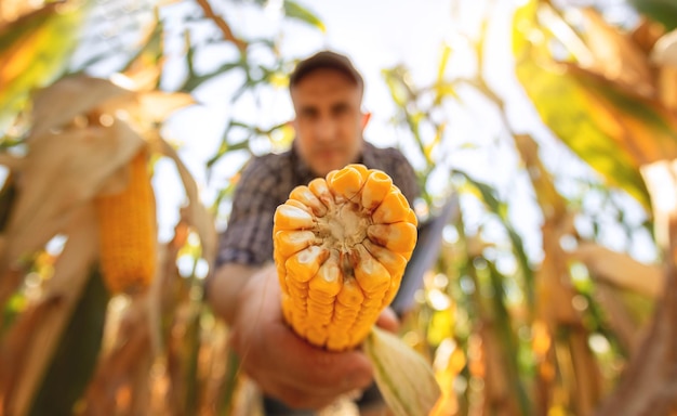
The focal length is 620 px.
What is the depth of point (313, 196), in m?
1.102
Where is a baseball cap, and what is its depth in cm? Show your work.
Location: (324, 63)
Opposite edges: (294, 68), (354, 67)
Size in the image = sqrt((354 - 294)^2 + (68 - 67)^2) = 60 px
Actual size: about 14.1 cm
Distance = focal length * actual size / size in the image = 620 * 14.1 / 60 = 145.7 cm
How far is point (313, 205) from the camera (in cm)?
109.9
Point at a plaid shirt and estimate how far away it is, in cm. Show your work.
Location: (275, 192)
Opposite edges: (221, 235), (398, 151)
Size in the image = sqrt((398 - 221)^2 + (235 - 151)^2) = 196 px
Actual size: about 47.0 cm
Distance = focal length * actual size / size in the image = 620 * 47.0 / 196 = 148.7 cm
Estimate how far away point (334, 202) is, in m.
1.102
